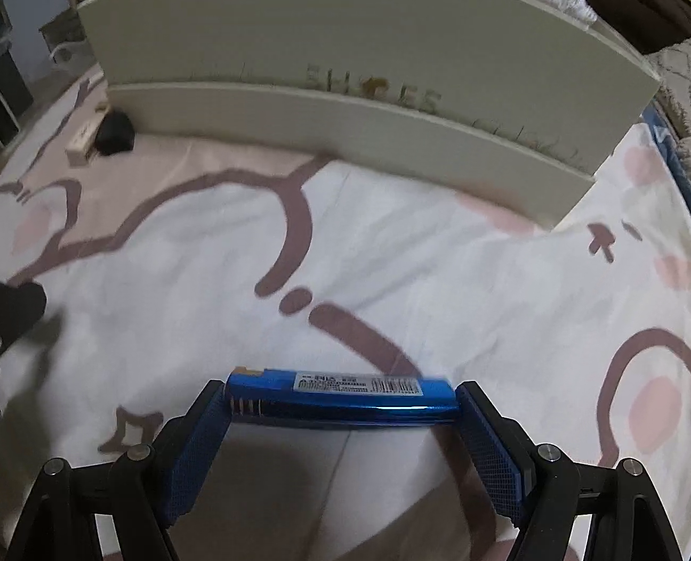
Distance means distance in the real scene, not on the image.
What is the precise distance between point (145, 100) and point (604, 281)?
292 mm

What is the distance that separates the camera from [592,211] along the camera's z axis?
0.16 meters

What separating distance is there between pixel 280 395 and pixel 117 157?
199 mm

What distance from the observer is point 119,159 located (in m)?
0.17

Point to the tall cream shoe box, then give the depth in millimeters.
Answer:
(368, 33), 105 millimeters

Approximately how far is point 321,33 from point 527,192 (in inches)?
4.94

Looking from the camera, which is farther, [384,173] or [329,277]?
[384,173]

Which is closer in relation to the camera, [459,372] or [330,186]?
[459,372]

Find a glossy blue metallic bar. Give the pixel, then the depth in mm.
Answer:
(341, 398), 101 mm

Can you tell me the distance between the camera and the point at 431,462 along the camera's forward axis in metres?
0.10

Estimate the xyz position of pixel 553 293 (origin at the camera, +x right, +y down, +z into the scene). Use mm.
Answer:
(101, 5, 138)

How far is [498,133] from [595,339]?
0.361 feet

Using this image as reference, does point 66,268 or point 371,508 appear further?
point 66,268

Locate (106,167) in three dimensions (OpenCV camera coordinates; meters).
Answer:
(-0.162, -0.079, 0.171)

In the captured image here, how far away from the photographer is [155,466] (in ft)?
0.20

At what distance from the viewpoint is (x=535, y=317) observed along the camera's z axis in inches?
5.20

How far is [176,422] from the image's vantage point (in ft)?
0.26

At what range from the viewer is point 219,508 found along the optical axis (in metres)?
0.09

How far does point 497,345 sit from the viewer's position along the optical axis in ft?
0.41
